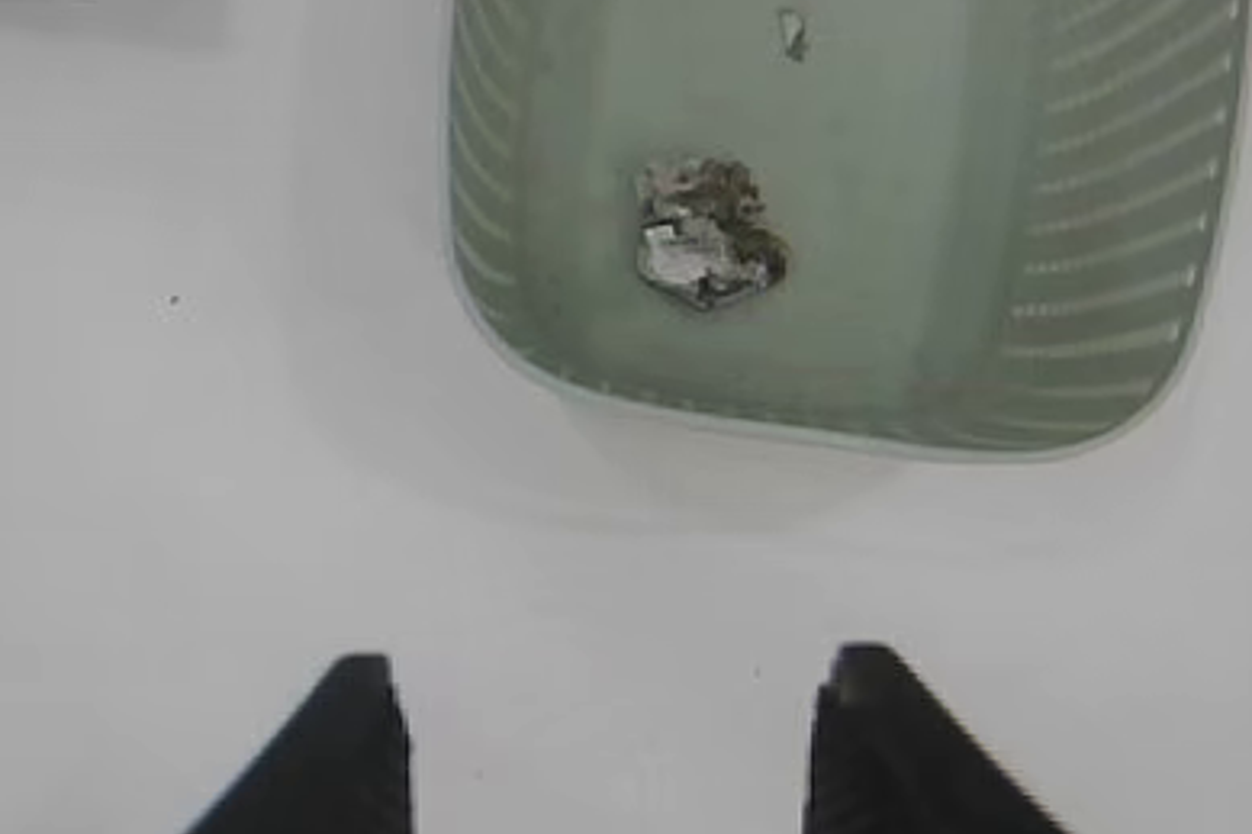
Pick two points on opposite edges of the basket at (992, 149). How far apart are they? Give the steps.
True span ≈ 15.8 cm
Opposite edges: (455, 53), (1243, 53)
Span in pixels = 1243 - 455 = 788 px
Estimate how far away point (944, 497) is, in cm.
39.1
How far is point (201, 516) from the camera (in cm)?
37.8
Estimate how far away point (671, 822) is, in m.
0.38
